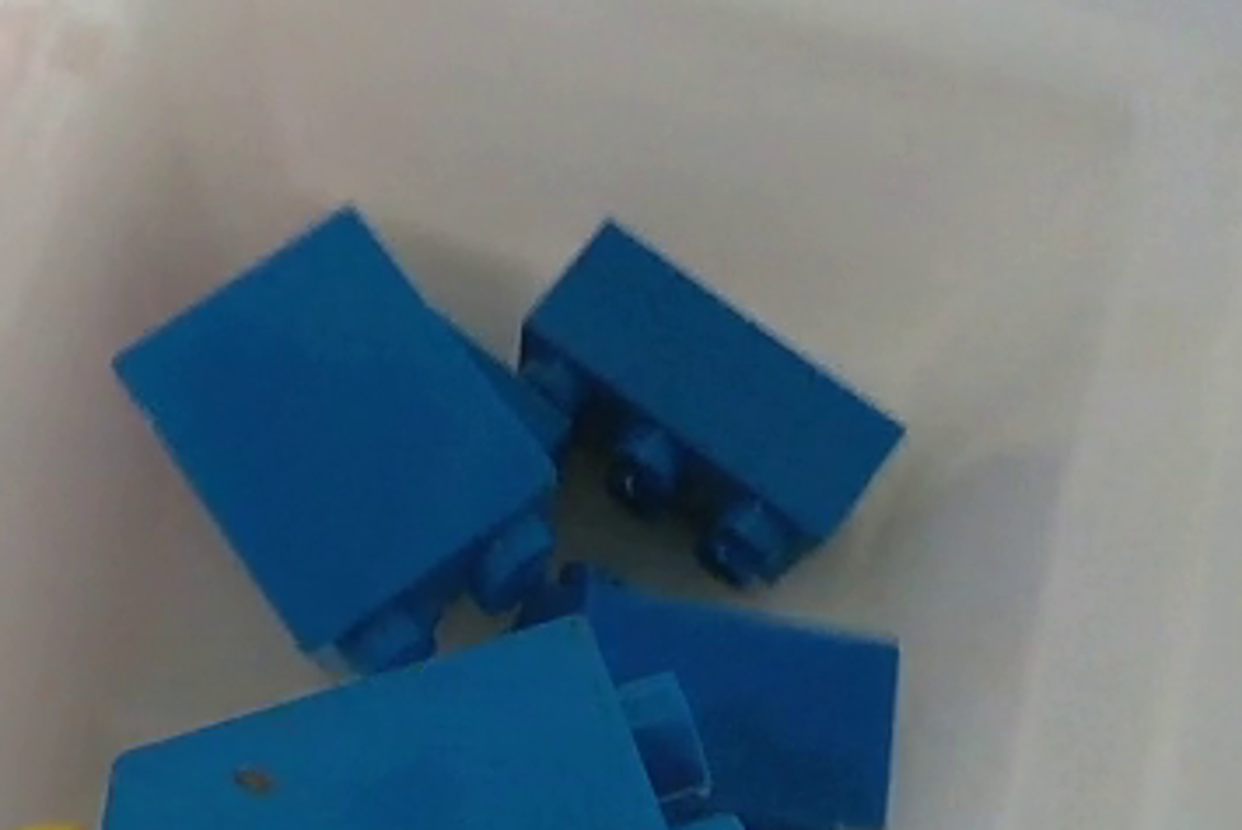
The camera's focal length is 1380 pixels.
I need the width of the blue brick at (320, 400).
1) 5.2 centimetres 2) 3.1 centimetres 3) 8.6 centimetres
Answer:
2
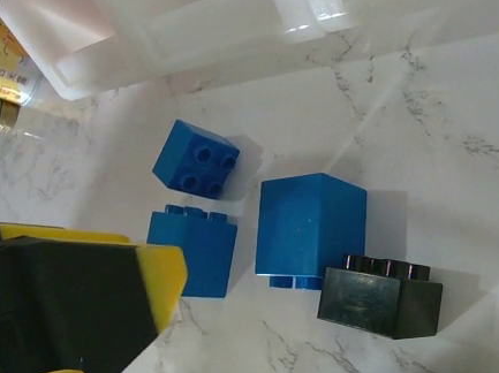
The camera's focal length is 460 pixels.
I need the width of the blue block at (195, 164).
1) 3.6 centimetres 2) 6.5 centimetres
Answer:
1
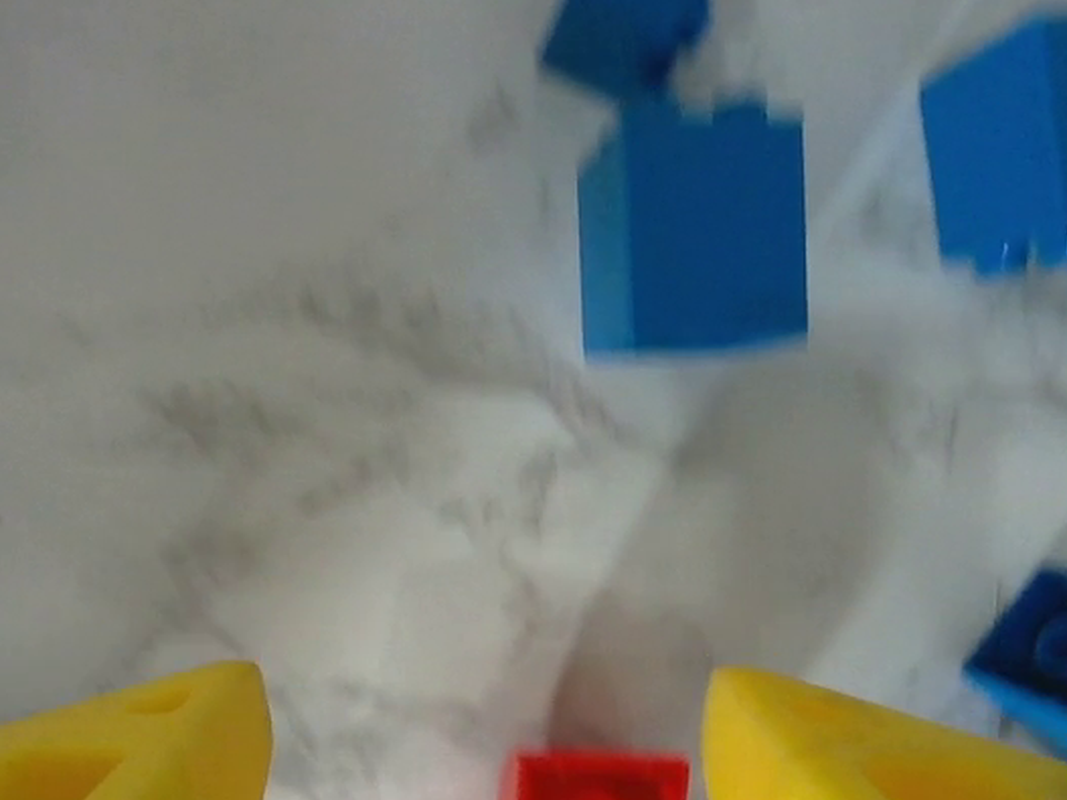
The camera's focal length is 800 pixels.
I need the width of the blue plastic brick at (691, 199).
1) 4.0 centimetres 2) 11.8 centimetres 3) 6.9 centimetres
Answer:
1
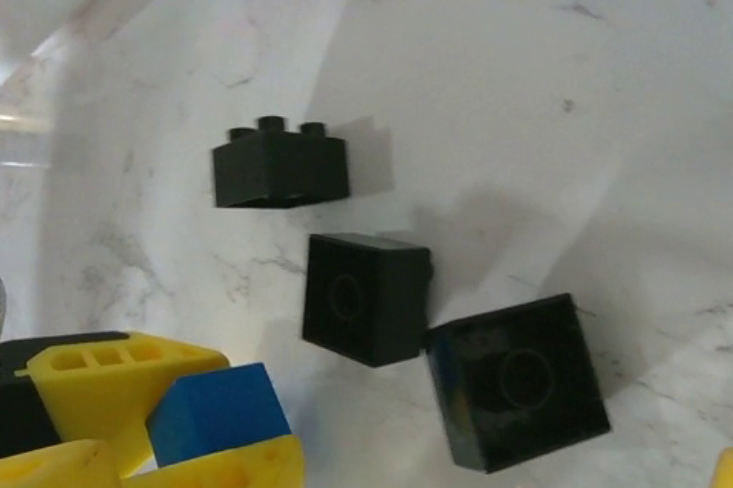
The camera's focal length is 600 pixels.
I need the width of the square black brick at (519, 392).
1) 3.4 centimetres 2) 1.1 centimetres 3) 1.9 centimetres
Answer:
1
